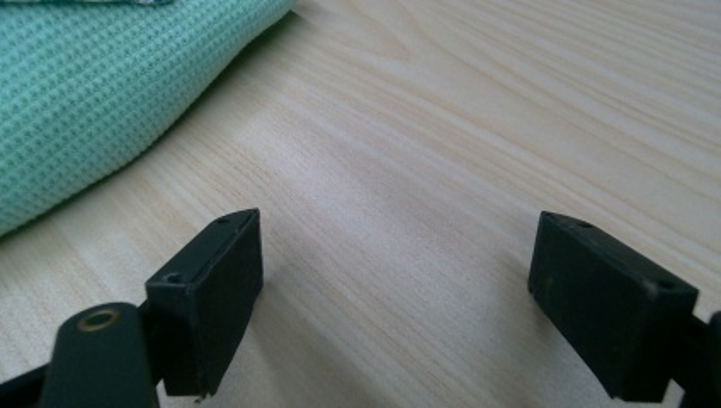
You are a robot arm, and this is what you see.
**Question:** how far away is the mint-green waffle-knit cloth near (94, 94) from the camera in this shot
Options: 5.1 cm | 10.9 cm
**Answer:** 10.9 cm

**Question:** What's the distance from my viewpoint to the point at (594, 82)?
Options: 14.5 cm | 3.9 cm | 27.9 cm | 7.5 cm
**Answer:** 14.5 cm

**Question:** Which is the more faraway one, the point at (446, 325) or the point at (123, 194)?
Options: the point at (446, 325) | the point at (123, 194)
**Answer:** the point at (123, 194)

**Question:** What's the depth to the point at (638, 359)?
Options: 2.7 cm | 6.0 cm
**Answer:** 6.0 cm

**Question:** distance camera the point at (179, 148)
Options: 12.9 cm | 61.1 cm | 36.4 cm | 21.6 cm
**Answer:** 12.9 cm

